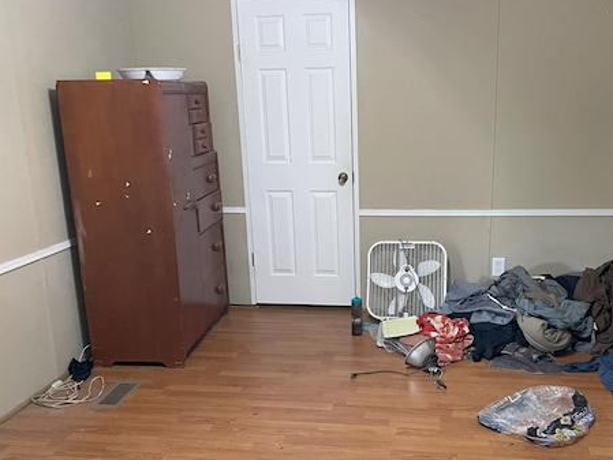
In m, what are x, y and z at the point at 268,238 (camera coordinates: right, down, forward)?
(-0.26, 0.06, 4.31)

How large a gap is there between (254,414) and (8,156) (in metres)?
1.69

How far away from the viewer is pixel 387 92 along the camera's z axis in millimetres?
3929

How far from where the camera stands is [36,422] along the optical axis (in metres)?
2.94

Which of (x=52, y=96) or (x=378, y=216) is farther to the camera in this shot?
(x=378, y=216)

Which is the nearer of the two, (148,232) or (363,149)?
(148,232)

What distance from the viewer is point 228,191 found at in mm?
4280

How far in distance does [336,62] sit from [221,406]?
2.25 meters

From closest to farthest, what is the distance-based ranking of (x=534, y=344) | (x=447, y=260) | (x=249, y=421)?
(x=249, y=421), (x=534, y=344), (x=447, y=260)

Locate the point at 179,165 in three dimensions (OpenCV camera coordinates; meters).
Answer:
(-0.69, -0.35, 3.44)

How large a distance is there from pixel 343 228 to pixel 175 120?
1.36 m

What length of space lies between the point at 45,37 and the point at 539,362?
10.3 ft

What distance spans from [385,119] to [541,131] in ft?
3.23

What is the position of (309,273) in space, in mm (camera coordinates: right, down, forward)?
(22, 310, 4299)

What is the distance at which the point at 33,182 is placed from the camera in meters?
3.19

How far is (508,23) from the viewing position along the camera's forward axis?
12.2 ft

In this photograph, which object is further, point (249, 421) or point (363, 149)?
point (363, 149)

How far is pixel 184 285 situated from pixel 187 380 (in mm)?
530

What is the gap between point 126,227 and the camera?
3362 millimetres

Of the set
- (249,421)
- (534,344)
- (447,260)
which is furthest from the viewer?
(447,260)

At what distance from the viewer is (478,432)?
2.65 meters

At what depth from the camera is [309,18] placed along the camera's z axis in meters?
3.96

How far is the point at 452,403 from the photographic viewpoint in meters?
2.93
